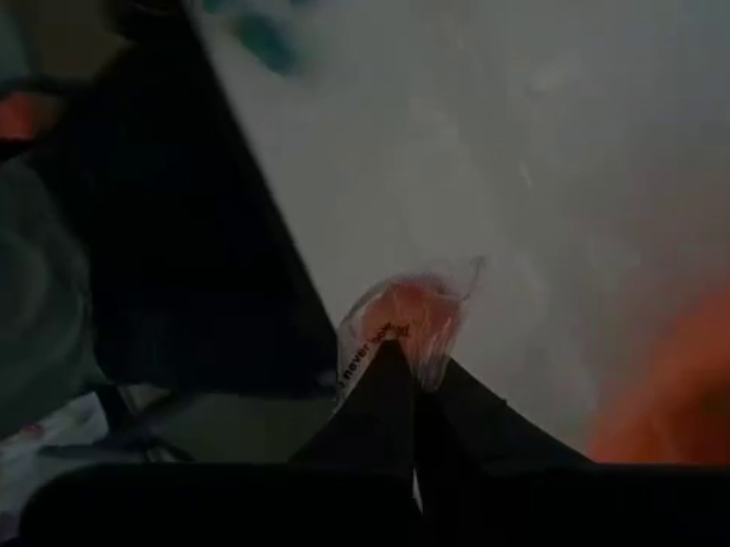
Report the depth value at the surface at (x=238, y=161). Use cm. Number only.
34.0
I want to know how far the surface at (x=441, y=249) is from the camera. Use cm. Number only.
28.1
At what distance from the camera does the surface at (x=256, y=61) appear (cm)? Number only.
31.4
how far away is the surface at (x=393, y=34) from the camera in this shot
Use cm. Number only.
26.6
